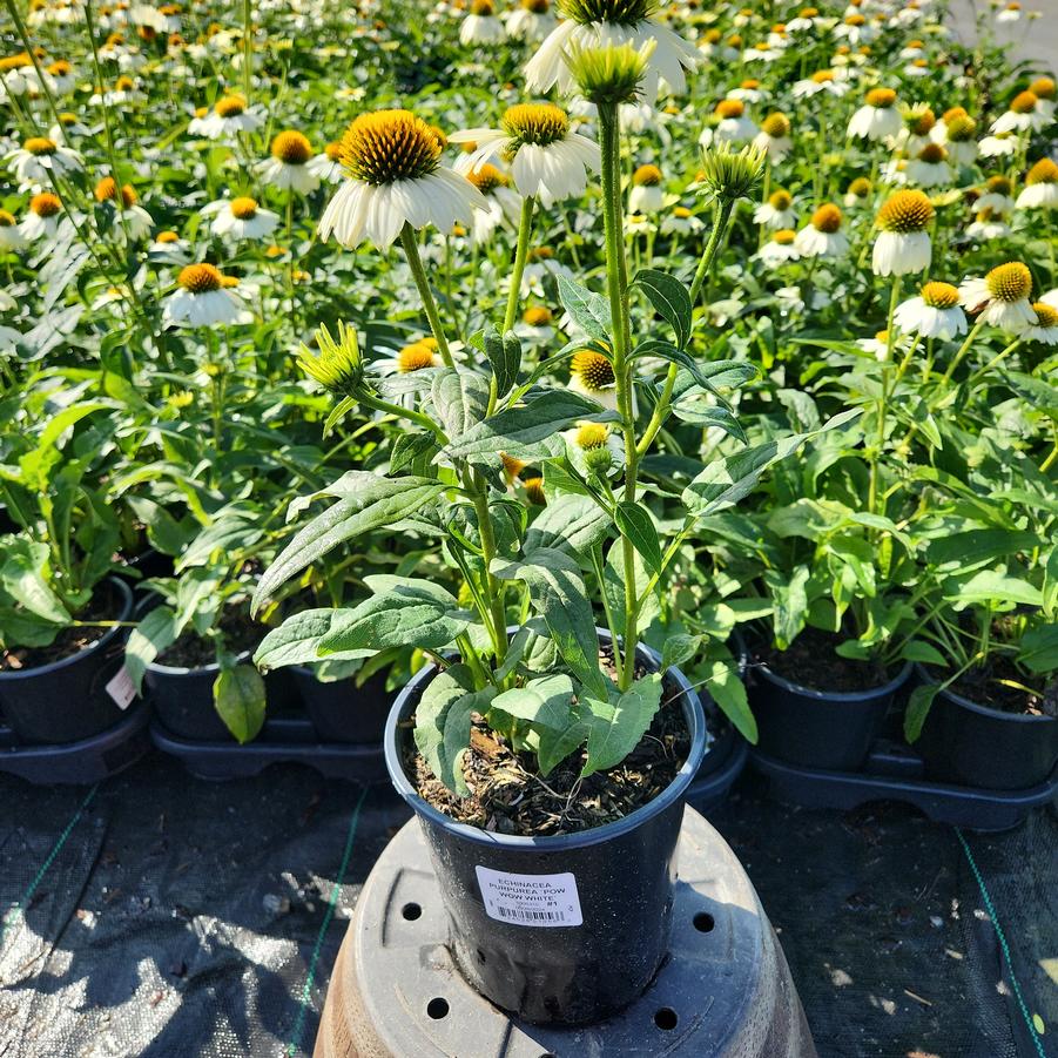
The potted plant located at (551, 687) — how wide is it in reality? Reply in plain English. About 33.0 centimeters, judging by the image.
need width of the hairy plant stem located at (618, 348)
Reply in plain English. About 0.7 centimeters.
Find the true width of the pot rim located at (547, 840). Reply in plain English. It measures about 16.3 centimeters.
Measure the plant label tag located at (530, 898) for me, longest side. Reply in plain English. 5.5 centimeters.
